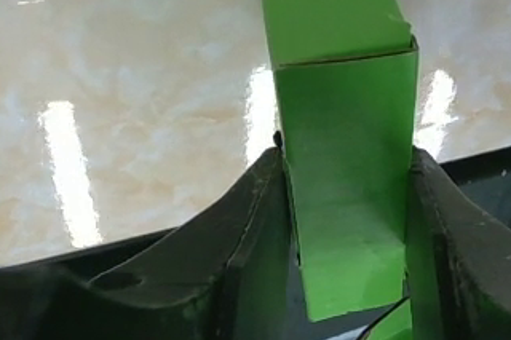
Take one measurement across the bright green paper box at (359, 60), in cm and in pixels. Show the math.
Actual size ≈ 2.4 cm
Opposite edges: (275, 72), (416, 52)
Apparent size = √((416 - 275)² + (72 - 52)²) = 142 px
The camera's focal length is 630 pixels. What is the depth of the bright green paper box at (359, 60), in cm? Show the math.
Distance from the camera = focal length · actual size / apparent size = 630 · 2.4 / 142 = 10.6 cm
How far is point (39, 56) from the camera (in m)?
0.22
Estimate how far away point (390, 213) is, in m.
0.13
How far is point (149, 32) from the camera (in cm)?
22.9
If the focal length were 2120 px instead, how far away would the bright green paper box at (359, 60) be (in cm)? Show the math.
Distance from the camera = focal length · actual size / apparent size = 2120 · 2.4 / 142 = 35.8 cm
